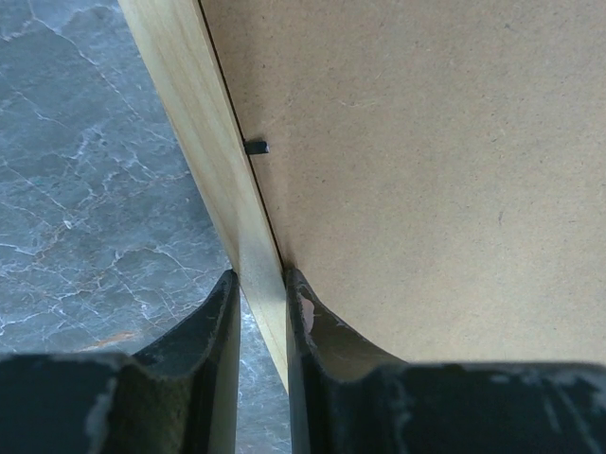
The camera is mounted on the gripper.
the brown board located at (455, 117) left/right of gripper: Right.
the wood strip located at (166, 21) side relative to gripper (left/right): Left.
forward gap from the fingertips along the gripper's axis to the brown board located at (455, 117): 16 mm.
